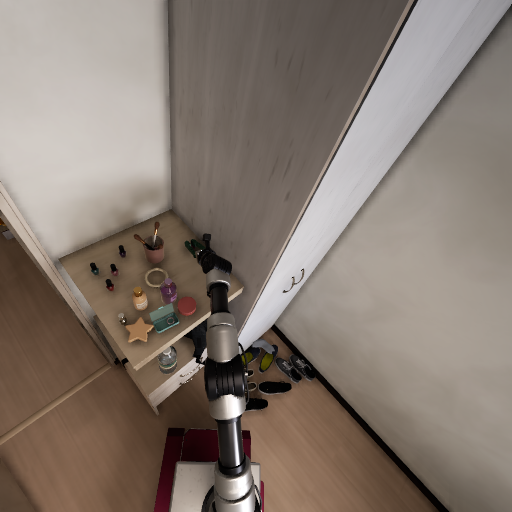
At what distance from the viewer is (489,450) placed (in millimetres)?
1408

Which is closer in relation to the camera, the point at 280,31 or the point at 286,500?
the point at 280,31

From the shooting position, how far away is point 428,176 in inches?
39.85

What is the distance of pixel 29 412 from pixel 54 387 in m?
0.171

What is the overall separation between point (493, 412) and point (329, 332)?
0.875 m

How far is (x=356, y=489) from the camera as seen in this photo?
190.7 cm

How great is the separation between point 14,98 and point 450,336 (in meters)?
1.698

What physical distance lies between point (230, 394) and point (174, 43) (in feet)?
2.961

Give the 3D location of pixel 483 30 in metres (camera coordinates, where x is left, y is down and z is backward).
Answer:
(-0.557, -0.552, -0.680)

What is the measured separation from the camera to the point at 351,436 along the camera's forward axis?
82.29 inches

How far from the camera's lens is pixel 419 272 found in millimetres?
1216

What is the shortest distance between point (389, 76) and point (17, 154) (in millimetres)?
831

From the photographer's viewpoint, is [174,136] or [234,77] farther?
[174,136]

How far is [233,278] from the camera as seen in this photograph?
109.6 cm

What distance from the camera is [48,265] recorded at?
0.953 m

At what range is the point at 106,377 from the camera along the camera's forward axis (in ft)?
6.386

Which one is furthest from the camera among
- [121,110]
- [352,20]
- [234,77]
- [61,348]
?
[61,348]

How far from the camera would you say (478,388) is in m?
1.283

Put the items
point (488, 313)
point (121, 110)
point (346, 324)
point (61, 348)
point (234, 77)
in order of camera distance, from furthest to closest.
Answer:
point (61, 348) → point (346, 324) → point (488, 313) → point (121, 110) → point (234, 77)

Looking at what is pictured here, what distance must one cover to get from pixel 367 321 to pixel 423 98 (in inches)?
46.40

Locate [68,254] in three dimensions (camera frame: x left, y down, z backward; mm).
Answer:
(672, -5, -996)

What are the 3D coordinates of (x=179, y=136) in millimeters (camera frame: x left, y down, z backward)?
(250, -390, -908)

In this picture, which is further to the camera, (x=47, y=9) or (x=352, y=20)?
(x=47, y=9)
